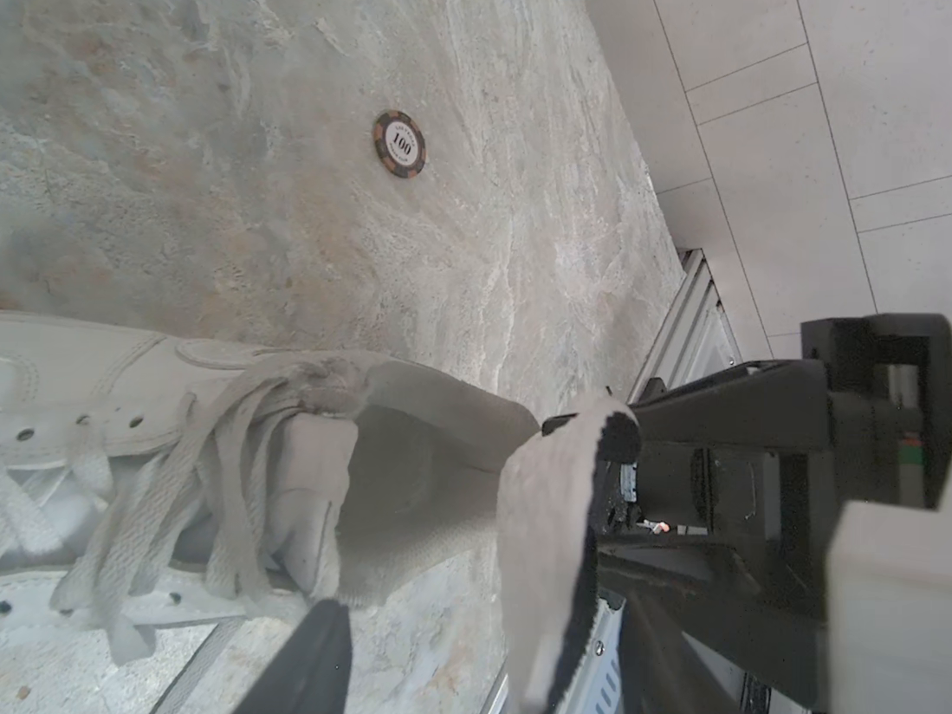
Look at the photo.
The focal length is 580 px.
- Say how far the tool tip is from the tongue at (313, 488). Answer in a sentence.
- The separation between the fingertips and the tongue at (313, 488) measures 71mm.
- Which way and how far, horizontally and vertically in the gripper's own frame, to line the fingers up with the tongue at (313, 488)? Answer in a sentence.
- Aligning the claw with the tongue at (313, 488) in the tool frame takes 45mm to the left and 23mm down.
